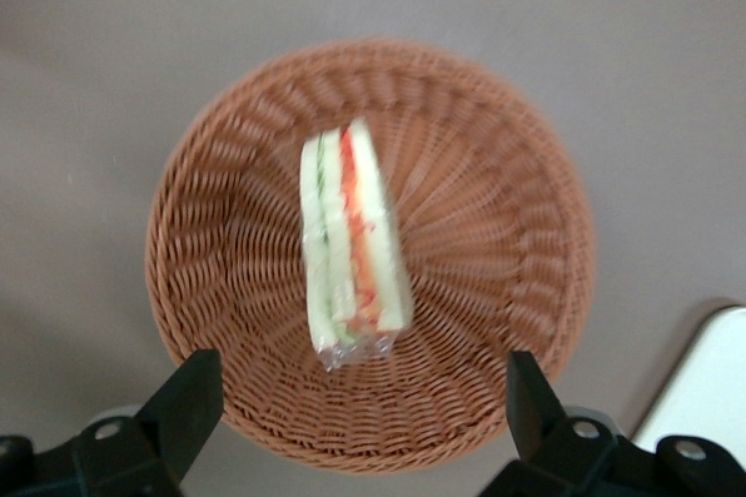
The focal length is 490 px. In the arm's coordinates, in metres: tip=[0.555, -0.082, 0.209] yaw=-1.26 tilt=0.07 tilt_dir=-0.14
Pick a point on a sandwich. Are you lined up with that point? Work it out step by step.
Sandwich: pixel (349, 245)
Going straight down, the gripper lands at: (374, 285)
Error right in the image ≈ -0.013 m
Error up in the image ≈ 0.018 m
Image right, in the arm's axes = (cos(yaw), sin(yaw)) = (cos(-1.26), sin(-1.26)) = (0.306, -0.952)
Image up, in the arm's axes = (-sin(yaw), cos(yaw)) = (0.952, 0.306)
Move = error right * image right + error up * image up = -0.013 * (0.306, -0.952) + 0.018 * (0.952, 0.306) = (0.013, 0.018) m
New position = tip + move = (0.555, -0.082) + (0.013, 0.018) = (0.568, -0.064) m
Distance to move = sqrt(0.013^2 + 0.018^2) = 0.022 m
Lined up (within 0.02 m)? 0.022 >= 0.02, so no
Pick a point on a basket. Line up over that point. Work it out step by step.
Basket: pixel (501, 197)
Going straight down, the gripper lands at: (374, 285)
Error right in the image ≈ 0.091 m
Error up in the image ≈ 0.035 m
Image right, in the arm's axes = (cos(yaw), sin(yaw)) = (cos(-1.26), sin(-1.26)) = (0.306, -0.952)
Image up, in the arm's axes = (-sin(yaw), cos(yaw)) = (0.952, 0.306)
Move = error right * image right + error up * image up = 0.091 * (0.306, -0.952) + 0.035 * (0.952, 0.306) = (0.061, -0.076) m
New position = tip + move = (0.555, -0.082) + (0.061, -0.076) = (0.616, -0.158) m
Distance to move = sqrt(0.061^2 + (-0.076)^2) = 0.097 m
Lined up before moving (within 0.02 m)? 0.097 >= 0.02, so no
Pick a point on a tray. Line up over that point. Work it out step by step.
Tray: pixel (740, 396)
Going straight down, the gripper lands at: (374, 285)
Error right in the image ≈ 0.291 m
Error up in the image ≈ -0.132 m
Image right, in the arm's axes = (cos(yaw), sin(yaw)) = (cos(-1.26), sin(-1.26)) = (0.306, -0.952)
Image up, in the arm's axes = (-sin(yaw), cos(yaw)) = (0.952, 0.306)
Move = error right * image right + error up * image up = 0.291 * (0.306, -0.952) + (-0.132) * (0.952, 0.306) = (-0.037, -0.317) m
New position = tip + move = (0.555, -0.082) + (-0.037, -0.317) = (0.518, -0.399) m
Distance to move = sqrt((-0.037)^2 + (-0.317)^2) = 0.319 m
Lined up before moving (within 0.02 m)? 0.319 >= 0.02, so no
